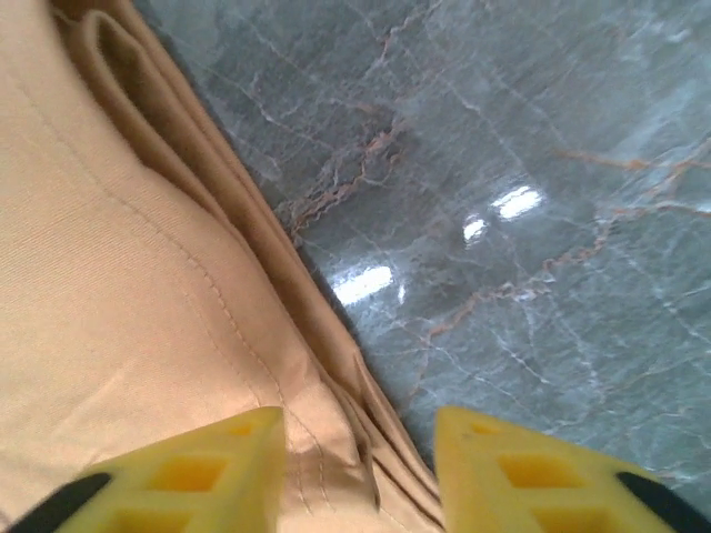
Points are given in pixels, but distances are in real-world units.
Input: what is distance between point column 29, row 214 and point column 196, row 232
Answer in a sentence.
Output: It's about 3.6 centimeters.
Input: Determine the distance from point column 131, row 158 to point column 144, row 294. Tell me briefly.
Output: About 3.2 centimeters, straight-line.
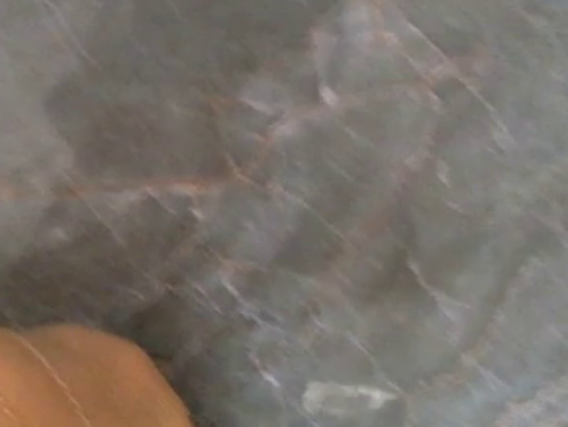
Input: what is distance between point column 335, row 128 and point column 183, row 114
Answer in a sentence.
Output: It's about 2.2 centimeters.
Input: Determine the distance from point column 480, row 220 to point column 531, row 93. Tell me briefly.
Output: About 1.9 centimeters, straight-line.
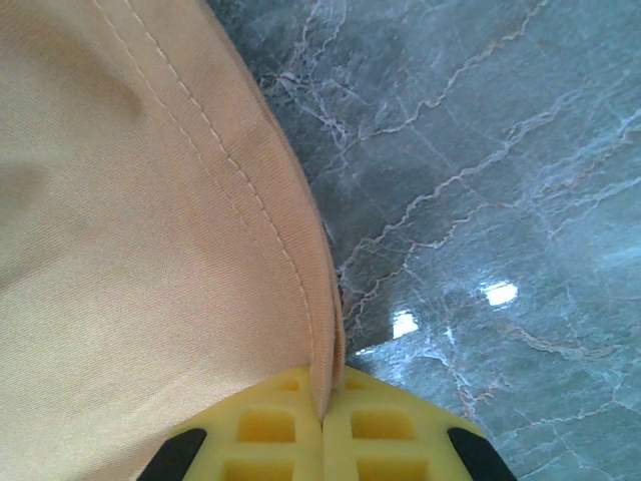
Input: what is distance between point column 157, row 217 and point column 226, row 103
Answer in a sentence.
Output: It's about 3.1 centimeters.
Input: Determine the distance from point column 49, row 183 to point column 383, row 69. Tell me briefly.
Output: About 7.4 centimeters, straight-line.
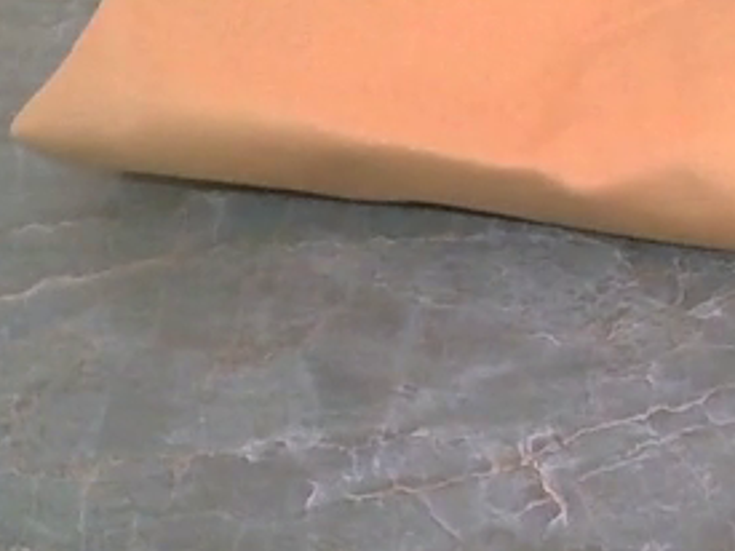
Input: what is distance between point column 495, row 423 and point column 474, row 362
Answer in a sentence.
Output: It's about 1.7 centimeters.
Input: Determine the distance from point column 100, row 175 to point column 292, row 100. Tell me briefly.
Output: About 7.2 centimeters, straight-line.
